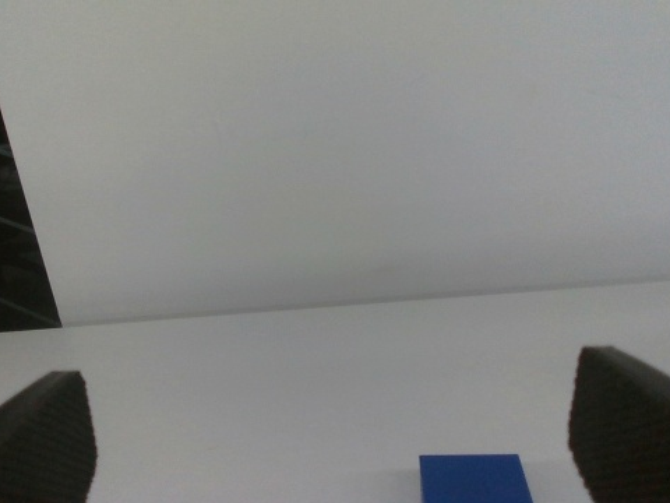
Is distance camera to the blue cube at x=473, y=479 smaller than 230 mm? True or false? False
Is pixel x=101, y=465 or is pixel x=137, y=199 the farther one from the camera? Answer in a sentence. Comparing pixel x=101, y=465 with pixel x=137, y=199, the object at greater depth is pixel x=137, y=199.
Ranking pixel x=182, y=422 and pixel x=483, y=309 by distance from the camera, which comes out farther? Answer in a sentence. Comparing how far pixel x=182, y=422 and pixel x=483, y=309 are from the camera, the farther is pixel x=483, y=309.
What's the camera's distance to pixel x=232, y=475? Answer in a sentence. From the lens, pixel x=232, y=475 is about 401 mm away.
